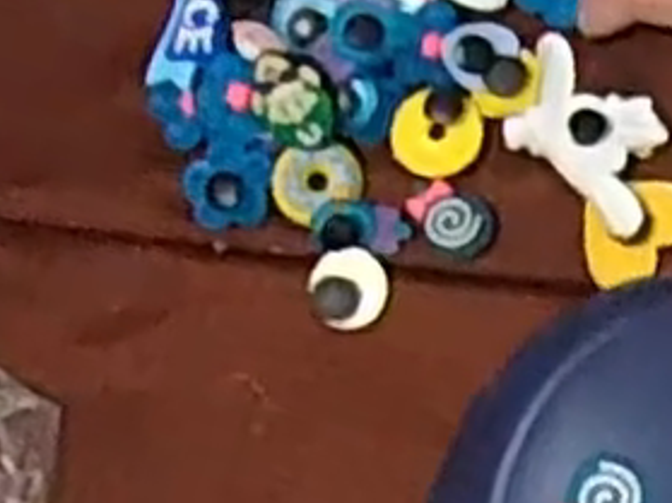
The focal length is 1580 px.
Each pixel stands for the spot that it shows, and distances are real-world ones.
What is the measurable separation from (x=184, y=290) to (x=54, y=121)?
2.52 inches

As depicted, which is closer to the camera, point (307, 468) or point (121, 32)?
point (307, 468)

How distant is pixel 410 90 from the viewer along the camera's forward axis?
16.98 inches

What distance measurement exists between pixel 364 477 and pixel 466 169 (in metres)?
0.09

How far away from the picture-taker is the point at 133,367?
0.44 metres

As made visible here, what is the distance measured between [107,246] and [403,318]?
87 millimetres

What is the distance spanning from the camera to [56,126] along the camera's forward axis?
45.7 centimetres

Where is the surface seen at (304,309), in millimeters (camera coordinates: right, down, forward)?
(-8, 16, 429)

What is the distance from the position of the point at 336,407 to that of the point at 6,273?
4.07 inches

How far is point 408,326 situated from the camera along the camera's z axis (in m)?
0.42

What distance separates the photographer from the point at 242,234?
43.7 cm

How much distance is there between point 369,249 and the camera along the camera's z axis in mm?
426

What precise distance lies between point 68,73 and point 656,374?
202mm

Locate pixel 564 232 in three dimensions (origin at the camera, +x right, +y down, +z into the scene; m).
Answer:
(0.061, -0.005, 0.421)

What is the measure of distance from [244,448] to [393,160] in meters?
0.09

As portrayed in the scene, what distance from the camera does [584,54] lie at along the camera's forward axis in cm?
42.9

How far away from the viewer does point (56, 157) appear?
456 mm

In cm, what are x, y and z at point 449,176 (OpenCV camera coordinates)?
(3.0, -2.0, 42.5)

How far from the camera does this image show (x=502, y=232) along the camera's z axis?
0.42 m
